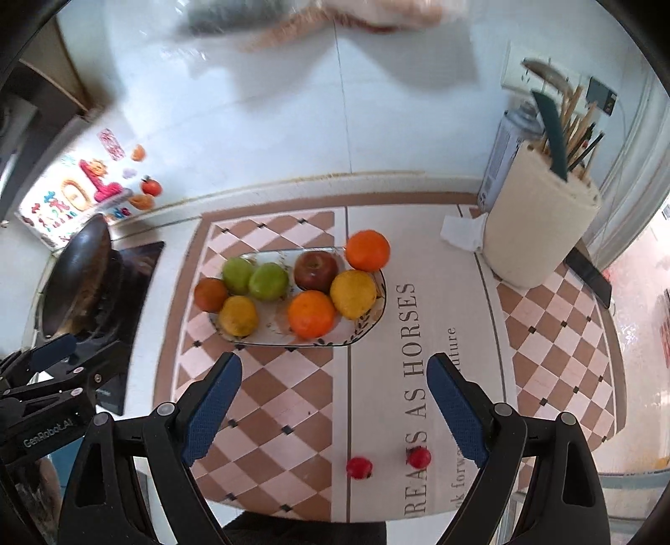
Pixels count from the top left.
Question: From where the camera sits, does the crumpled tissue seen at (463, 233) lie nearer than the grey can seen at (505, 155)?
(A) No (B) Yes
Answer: (A)

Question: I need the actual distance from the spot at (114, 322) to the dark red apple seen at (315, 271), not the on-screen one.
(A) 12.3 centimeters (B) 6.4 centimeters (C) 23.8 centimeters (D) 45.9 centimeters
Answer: (D)

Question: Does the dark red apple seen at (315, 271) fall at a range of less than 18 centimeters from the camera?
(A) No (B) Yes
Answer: (A)

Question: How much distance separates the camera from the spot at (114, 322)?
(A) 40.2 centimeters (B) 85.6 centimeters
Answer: (A)

